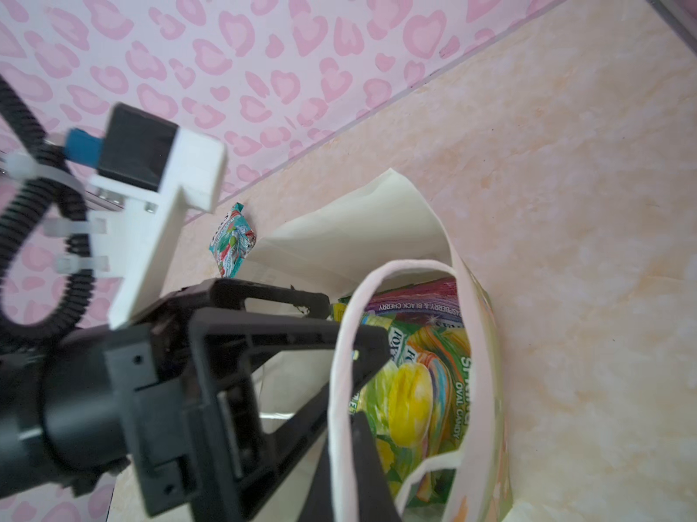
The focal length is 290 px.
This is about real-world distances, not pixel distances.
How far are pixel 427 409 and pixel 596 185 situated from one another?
330 millimetres

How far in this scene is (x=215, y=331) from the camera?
9.0cm

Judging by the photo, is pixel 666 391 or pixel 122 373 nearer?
pixel 122 373

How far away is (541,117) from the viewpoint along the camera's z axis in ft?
1.342

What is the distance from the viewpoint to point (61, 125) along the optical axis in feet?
2.040

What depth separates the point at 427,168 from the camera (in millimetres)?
480

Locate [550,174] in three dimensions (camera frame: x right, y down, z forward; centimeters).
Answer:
(26.0, -10.5, 37.8)

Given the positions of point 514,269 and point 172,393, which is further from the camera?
point 514,269

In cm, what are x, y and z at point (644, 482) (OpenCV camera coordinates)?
(25.5, 17.9, 25.2)

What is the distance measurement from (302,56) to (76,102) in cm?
46.8

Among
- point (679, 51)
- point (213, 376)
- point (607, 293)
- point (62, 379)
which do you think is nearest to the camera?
point (213, 376)

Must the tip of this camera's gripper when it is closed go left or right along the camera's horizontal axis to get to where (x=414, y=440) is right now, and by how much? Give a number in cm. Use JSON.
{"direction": "right", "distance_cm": 4.8}

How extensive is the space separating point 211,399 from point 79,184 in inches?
4.38

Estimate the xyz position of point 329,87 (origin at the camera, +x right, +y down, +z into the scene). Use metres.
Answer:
(-0.037, -0.325, 0.585)

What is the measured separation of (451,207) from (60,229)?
421 mm

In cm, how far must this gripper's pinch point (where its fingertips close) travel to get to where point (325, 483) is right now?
2.9

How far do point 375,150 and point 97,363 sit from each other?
1.718 ft

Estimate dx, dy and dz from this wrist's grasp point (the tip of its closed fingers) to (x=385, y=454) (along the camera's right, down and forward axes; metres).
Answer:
(0.027, 0.076, 0.111)

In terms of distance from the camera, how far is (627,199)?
0.326 m

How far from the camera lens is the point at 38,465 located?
0.105m

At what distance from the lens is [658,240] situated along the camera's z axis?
0.301m

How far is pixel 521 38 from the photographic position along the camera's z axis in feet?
1.540

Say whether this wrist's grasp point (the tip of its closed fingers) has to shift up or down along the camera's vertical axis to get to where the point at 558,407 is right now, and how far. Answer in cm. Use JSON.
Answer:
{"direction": "down", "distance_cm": 8.9}

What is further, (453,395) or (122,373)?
(453,395)

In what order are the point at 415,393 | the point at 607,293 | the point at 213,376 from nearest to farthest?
the point at 213,376, the point at 415,393, the point at 607,293

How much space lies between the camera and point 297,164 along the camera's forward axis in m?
0.678

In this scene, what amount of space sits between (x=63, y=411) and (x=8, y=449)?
1.8 centimetres
